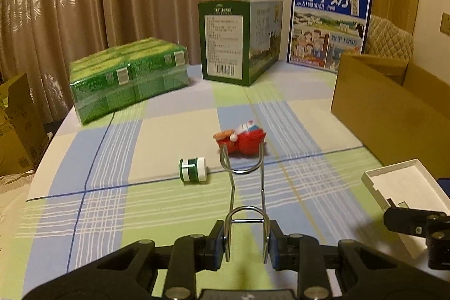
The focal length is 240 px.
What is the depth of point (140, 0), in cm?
99.8
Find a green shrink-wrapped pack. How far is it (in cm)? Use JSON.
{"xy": [127, 83], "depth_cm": 41.7}
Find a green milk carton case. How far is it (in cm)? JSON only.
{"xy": [238, 45], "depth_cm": 46.6}
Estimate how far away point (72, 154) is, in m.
0.336
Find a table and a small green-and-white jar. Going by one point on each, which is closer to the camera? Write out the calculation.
Table: pixel (105, 214), depth ~ 25.6 cm
Small green-and-white jar: pixel (193, 170), depth ~ 29.1 cm
Comparison: 25.6 < 29.1
Closer to the camera: table
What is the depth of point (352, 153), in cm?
36.2
